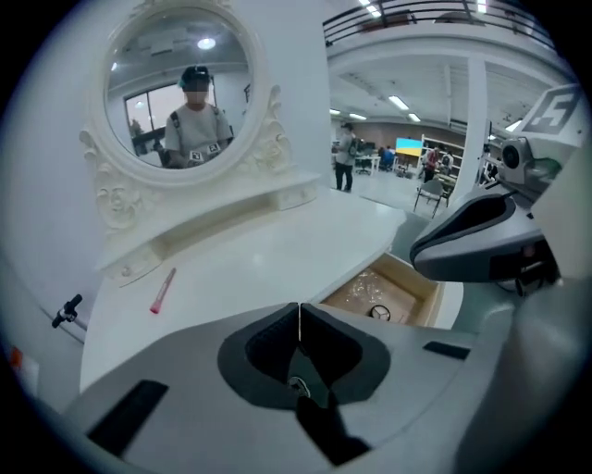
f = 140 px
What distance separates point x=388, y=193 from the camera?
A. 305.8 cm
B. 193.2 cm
A. 305.8 cm

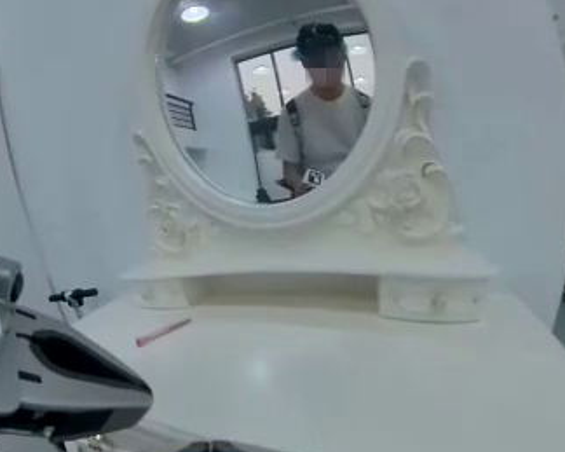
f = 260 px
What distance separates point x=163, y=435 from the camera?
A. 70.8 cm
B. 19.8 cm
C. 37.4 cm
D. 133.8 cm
B. 19.8 cm

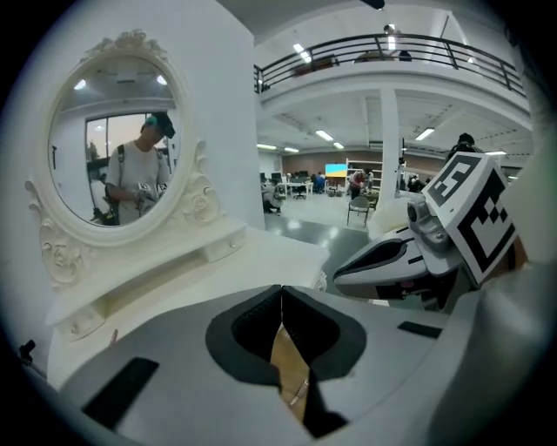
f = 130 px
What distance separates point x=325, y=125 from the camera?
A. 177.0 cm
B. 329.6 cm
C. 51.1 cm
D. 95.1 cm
B. 329.6 cm

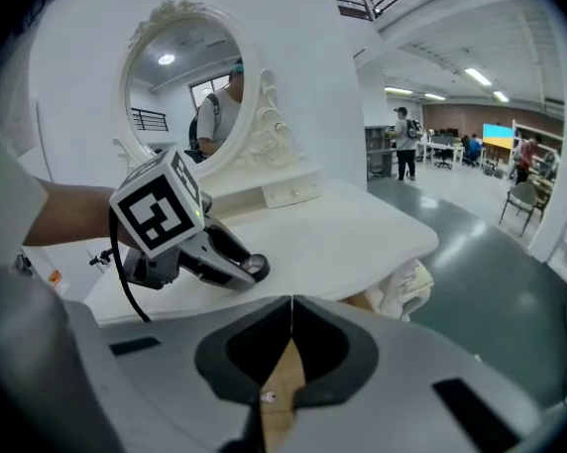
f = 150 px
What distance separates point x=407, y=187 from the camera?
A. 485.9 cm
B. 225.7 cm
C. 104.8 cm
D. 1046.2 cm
B. 225.7 cm

